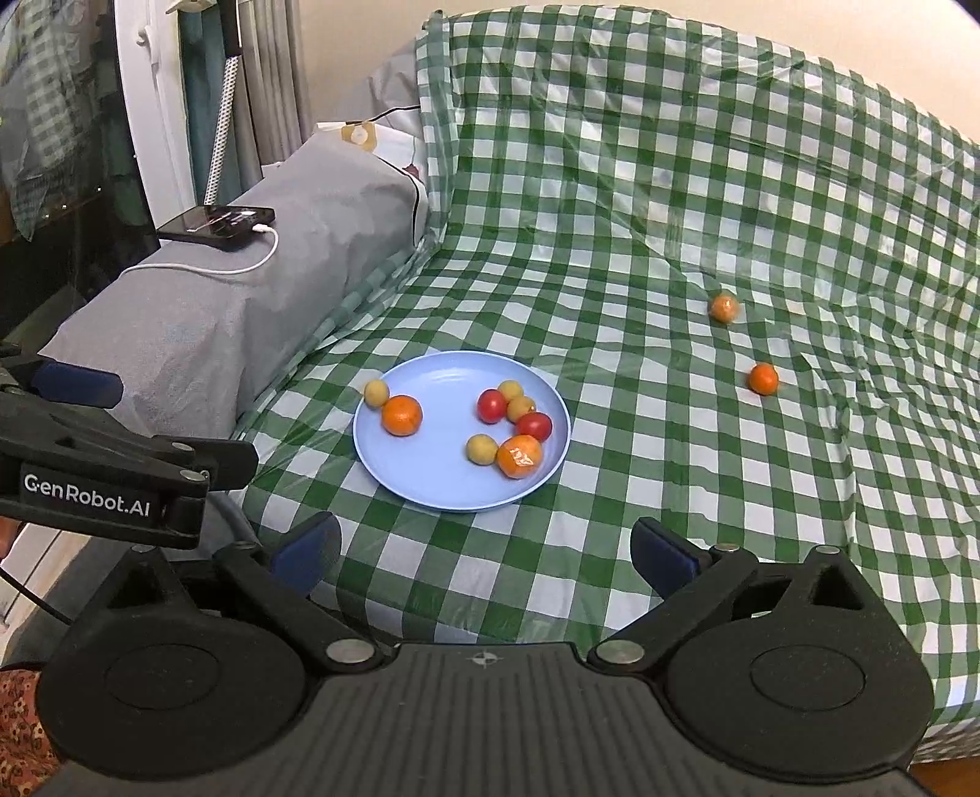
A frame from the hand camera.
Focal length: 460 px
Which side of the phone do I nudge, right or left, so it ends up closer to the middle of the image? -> left
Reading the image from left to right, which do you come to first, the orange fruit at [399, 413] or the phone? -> the phone
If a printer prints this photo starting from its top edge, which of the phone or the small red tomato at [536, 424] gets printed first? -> the phone
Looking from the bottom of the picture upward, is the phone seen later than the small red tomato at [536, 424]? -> yes
